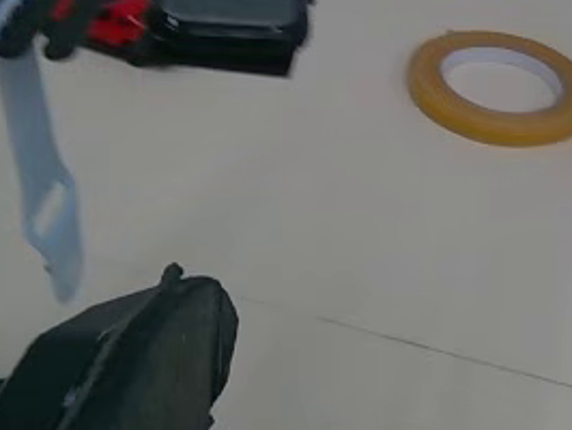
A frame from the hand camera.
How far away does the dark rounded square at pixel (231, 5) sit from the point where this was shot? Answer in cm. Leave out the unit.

18.4

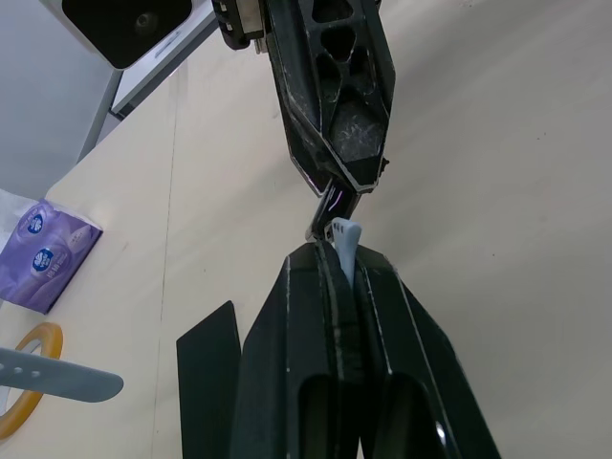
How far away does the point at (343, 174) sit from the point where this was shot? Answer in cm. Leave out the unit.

8.8

